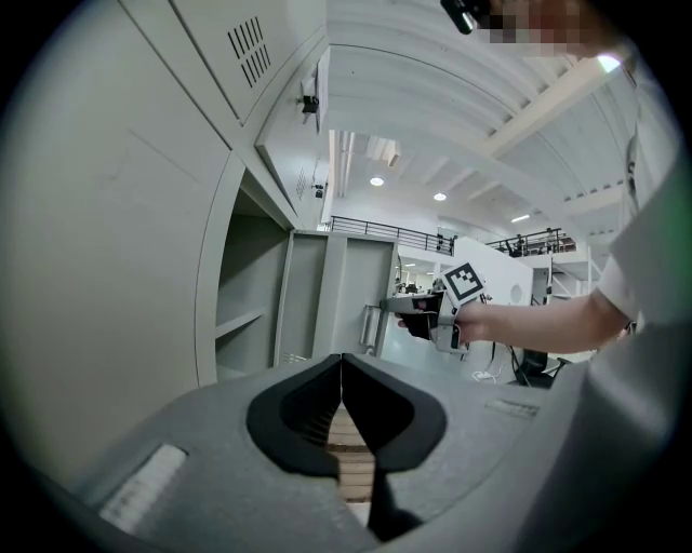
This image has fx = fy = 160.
more distant: the point at (439, 259) or the door @ (363, 291): The point at (439, 259).
the point at (283, 281) distance from lens: 0.388 meters.
front-most of the point at (324, 166), the point at (211, 160): The point at (211, 160).
camera depth of the point at (375, 267): 0.357 meters.
spatial distance the door @ (363, 291) to the point at (201, 200): 0.317 meters.
the point at (283, 281) / the point at (324, 166) distance: 0.534 meters.
3D distance between the point at (253, 194) and the point at (375, 267): 0.271 meters.
the point at (211, 160) → the point at (439, 259) length: 6.423 meters.
